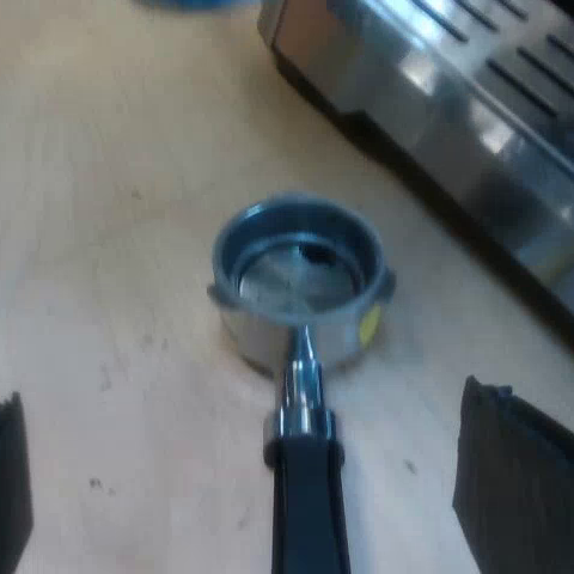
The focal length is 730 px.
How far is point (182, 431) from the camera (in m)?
0.25
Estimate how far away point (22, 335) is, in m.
0.27
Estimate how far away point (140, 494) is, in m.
0.24
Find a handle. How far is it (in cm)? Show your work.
Location: (306, 463)
Edge pixels: (274, 507), (343, 503)
Apparent size = sqrt((343 - 274)**2 + (507 - 503)**2) = 69 px
True size ~ 2.0 cm
Distance from the camera = focal length * true size / apparent size = 730 * 2.0 / 69 = 21.2 cm
